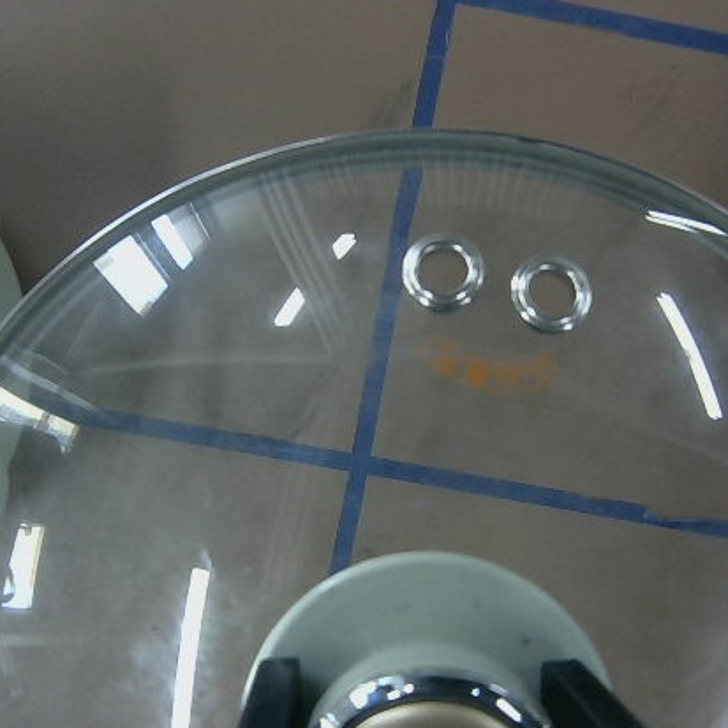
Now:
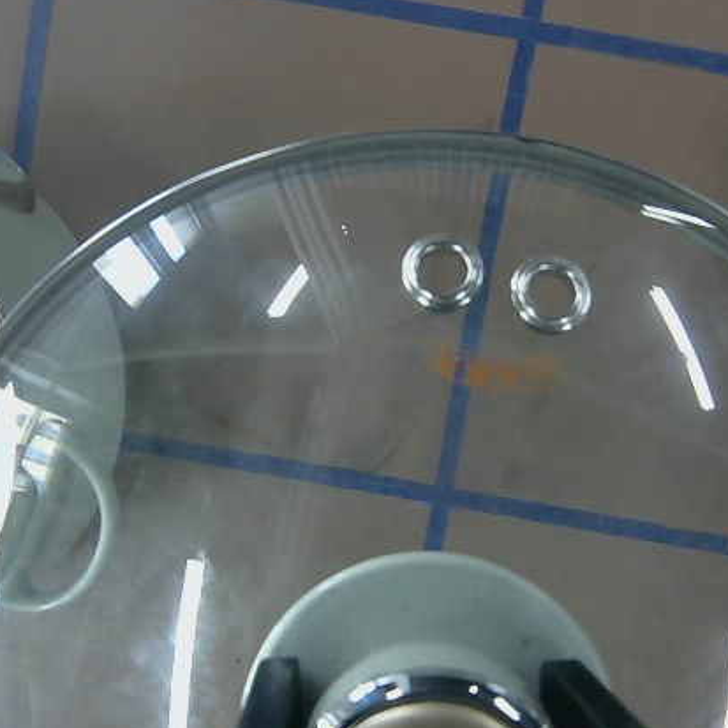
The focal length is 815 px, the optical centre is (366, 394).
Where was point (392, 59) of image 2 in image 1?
[308, 17]
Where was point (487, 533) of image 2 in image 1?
[404, 501]
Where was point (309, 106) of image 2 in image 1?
[223, 65]
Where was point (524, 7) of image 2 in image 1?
out of view
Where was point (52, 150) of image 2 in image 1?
out of view
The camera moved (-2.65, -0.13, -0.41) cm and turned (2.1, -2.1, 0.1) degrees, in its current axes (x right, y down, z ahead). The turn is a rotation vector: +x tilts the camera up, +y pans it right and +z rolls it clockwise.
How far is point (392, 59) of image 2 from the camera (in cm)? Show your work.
Same point in image 1: (308, 17)
Lens distortion: small
With the camera's turn undone = (308, 17) rotated by (-2.1, 2.1, -0.1) degrees = (338, 53)
Disparity in x = 338 − 392 = -54 px
Pixels from centre = 338 − 366 = -28 px
Depth = (focal length × move right − pixels from centre × move ahead) / disparity = (815 × (-2.65) − (-28) × (-0.41)) / (-54) = (-2159.75 − 11.48) / (-54) = -2171.23 / (-54) = 40.2 cm
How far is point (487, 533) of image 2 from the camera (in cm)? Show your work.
Same point in image 1: (404, 501)
Lens distortion: small
With the camera's turn undone = (404, 501) rotated by (-2.1, 2.1, -0.1) degrees = (435, 532)
Disparity in x = 435 − 487 = -52 px
Pixels from centre = 435 − 366 = 69 px
Depth = (focal length × move right − pixels from centre × move ahead) / disparity = (815 × (-2.65) − 69 × (-0.41)) / (-52) = (-2159.75 − (-28.29)) / (-52) = -2131.46 / (-52) = 41.0 cm
